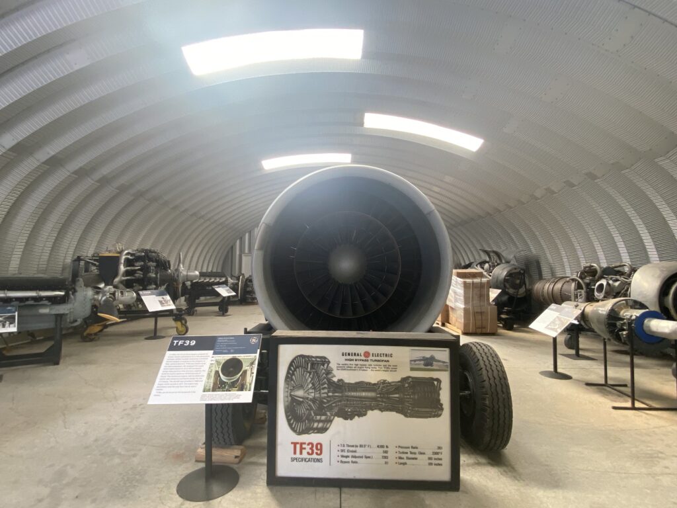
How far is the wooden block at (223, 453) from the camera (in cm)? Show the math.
Edges: (195, 454), (244, 455)
Actual span ≈ 31.1 cm
Span in pixels = sqrt((244 - 195)^2 + (455 - 454)^2) = 49 px
Focal length ≈ 330 px
Distance = focal length * actual span / span in pixels = 330 * 31.1 / 49 = 209.4 cm
